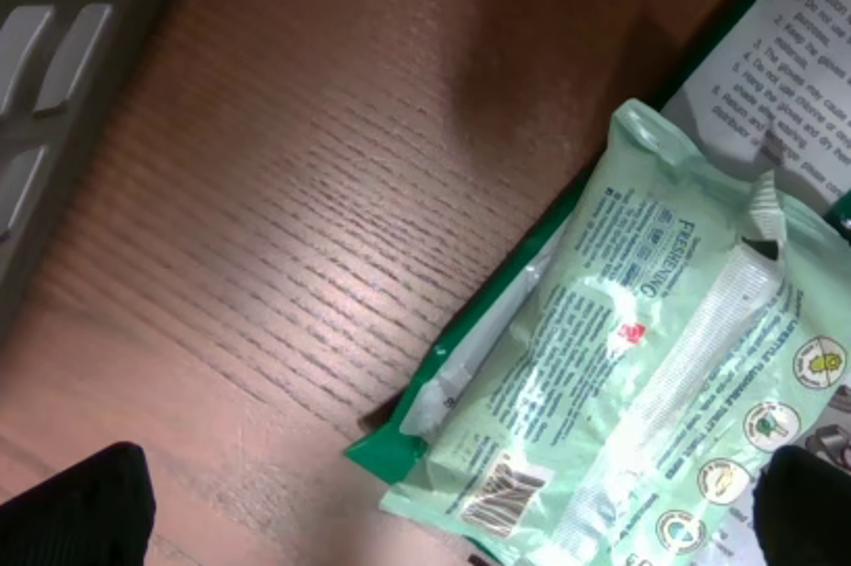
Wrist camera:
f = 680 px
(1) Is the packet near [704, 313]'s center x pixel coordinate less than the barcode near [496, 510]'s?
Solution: No.
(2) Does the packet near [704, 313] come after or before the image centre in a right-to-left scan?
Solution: Before.
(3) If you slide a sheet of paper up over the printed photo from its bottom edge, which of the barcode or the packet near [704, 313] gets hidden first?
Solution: The barcode.
